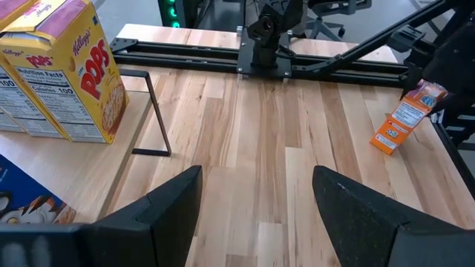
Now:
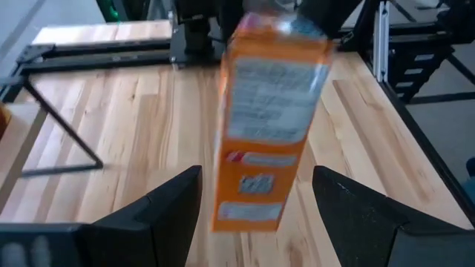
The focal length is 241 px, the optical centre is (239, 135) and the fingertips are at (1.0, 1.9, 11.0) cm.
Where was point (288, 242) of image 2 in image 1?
[331, 255]
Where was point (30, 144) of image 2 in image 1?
[140, 128]
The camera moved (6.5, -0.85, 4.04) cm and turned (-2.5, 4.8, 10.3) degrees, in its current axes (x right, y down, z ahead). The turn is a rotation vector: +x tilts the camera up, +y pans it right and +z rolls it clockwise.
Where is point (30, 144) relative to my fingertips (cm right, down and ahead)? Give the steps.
In image 1: (140, 128)
Lens distortion: small
Without the rotation = (140, 128) rotated by (2.5, -4.8, -10.3) degrees = (115, 137)
Parallax in x = 115 - 30 = 85 px
Pixels from centre = 115 - 239 = -124 px
Depth = (focal length · move right - pixels from centre · move ahead) / parallax = (241 · 6.5 - (-124) · 4.04) / 85 = (1566.5 - (-500.96)) / 85 = 2067.46 / 85 = 24.3 cm
Right of the camera ≈ -21.4 cm
Down from the camera ≈ 0.9 cm
From the fingertips = (right, down, depth) - fingertips = (-21.4, 0.9, 24.3) - (1.0, 1.9, 11.0) = (-22.4, -1.0, 13.3) cm
Is that point where the fingertips would close? no
